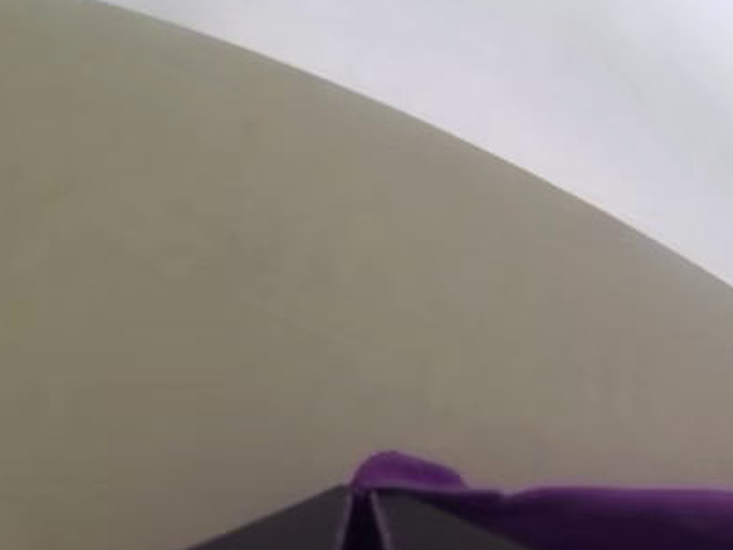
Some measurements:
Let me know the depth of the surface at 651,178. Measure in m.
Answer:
Approximately 0.628 meters.
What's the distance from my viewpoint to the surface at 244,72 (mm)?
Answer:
That's 360 millimeters.
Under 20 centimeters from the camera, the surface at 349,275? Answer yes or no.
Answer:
no
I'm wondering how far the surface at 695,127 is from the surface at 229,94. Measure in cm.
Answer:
Around 46.3 centimeters.
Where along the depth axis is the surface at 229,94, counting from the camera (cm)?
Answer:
The surface at 229,94 sits about 34.4 centimeters away.
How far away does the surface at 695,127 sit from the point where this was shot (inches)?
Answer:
22.2 inches.
